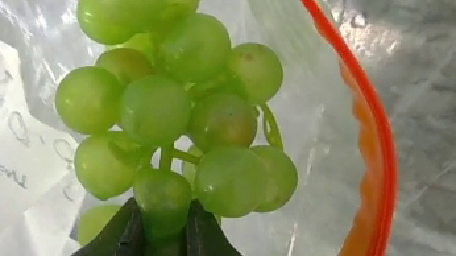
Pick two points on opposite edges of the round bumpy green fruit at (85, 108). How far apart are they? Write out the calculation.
Actual span ≈ 1.8 cm
Edge pixels: (82, 132), (92, 67)
Span in the image = sqrt((92 - 82)^2 + (132 - 67)^2) = 66 px
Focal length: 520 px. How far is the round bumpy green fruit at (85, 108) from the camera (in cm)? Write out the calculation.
Distance from the camera = focal length * actual span / span in the image = 520 * 1.8 / 66 = 14.2 cm
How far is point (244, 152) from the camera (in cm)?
12.7
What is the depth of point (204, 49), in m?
0.130
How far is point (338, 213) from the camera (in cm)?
24.6
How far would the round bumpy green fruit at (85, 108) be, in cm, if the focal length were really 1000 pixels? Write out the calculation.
Distance from the camera = focal length * actual span / span in the image = 1000 * 1.8 / 66 = 27.3 cm
